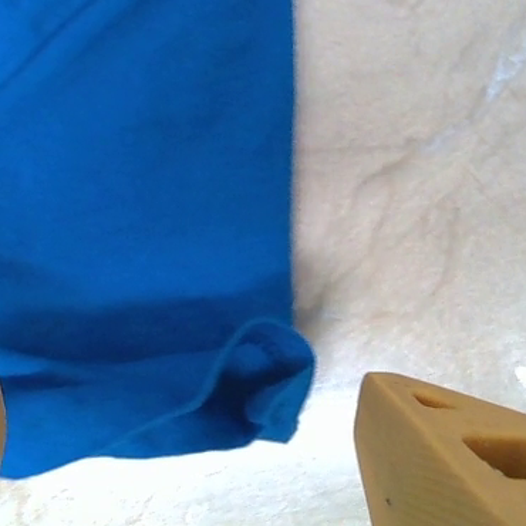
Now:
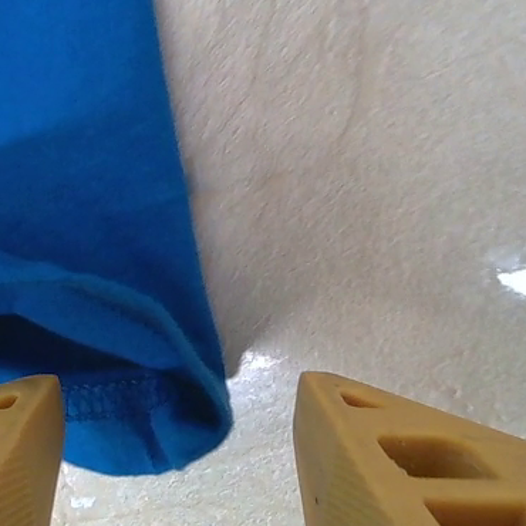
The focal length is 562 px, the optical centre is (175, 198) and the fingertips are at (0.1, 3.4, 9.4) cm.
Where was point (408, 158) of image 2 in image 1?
[482, 314]
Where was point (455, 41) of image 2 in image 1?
[521, 239]
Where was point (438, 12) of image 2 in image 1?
[509, 218]
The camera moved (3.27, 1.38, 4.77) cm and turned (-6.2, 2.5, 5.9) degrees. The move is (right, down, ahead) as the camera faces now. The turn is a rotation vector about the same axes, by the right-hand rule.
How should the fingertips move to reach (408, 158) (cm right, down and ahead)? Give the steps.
Match in image 1: (482, 314)
Lens distortion: small
With the camera's turn undone = (482, 314) rotated by (6.2, -2.5, -5.9) degrees = (454, 220)
Shift in y = 220 − 158 = 62 px
Pixels from centre = 220 − 198 = 22 px
Depth = (focal length × move down − pixels from centre × move ahead) / shift = (562 × 1.38 − 22 × 4.77) / 62 = (775.56 − 104.94) / 62 = 670.62 / 62 = 10.8 cm
Right of the camera = (x − centre x) × depth / focal length = (408 − 175) × 10.8 / 562 = 4.5 cm
Down from the camera = (y − centre y) × depth / focal length = (158 − 198) × 10.8 / 562 = -0.8 cm
Offset = (right, down, depth) − fingertips = (4.5, -0.8, 10.8) − (0.1, 3.4, 9.4) = (4.4, -4.2, 1.4) cm
Between the fingers? no
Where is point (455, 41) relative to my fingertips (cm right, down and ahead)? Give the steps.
Match in image 1: (521, 239)
Lens distortion: small
With the camera's turn undone = (521, 239) rotated by (6.2, -2.5, -5.9) degrees = (488, 144)
Shift in y = 144 − 41 = 103 px
Pixels from centre = 144 − 198 = -54 px
Depth = (focal length × move down − pixels from centre × move ahead) / shift = (562 × 1.38 − (-54) × 4.77) / 103 = (775.56 − (-257.58)) / 103 = 1033.14 / 103 = 10.0 cm
Right of the camera = (x − centre x) × depth / focal length = (455 − 175) × 10.0 / 562 = 5.0 cm
Down from the camera = (y − centre y) × depth / focal length = (41 − 198) × 10.0 / 562 = -2.8 cm
Offset = (right, down, depth) − fingertips = (5.0, -2.8, 10.0) − (0.1, 3.4, 9.4) = (4.9, -6.2, 0.6) cm
Between the fingers? no
